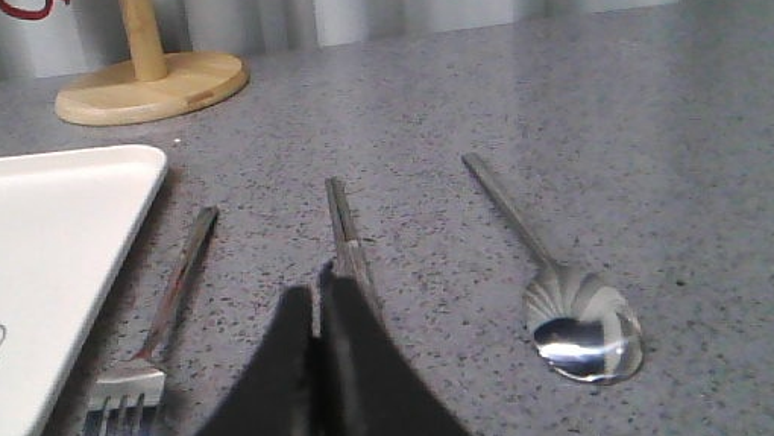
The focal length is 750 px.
Horizontally, the fork located at (144, 380) is offset from the gripper to the left.
The forward distance from the fingertips along the gripper's pointing direction to the spoon located at (563, 303) is 13 centimeters.
The gripper, to aim squarely at the fork located at (144, 380), must move in the image down.
With respect to the fingers, the chopsticks located at (346, 228) are located on the right.
The chopsticks located at (346, 228) lie at roughly 35 centimeters from the camera.
Lining my fingers up with the spoon located at (563, 303) takes a sideways move of 9 centimeters to the right.
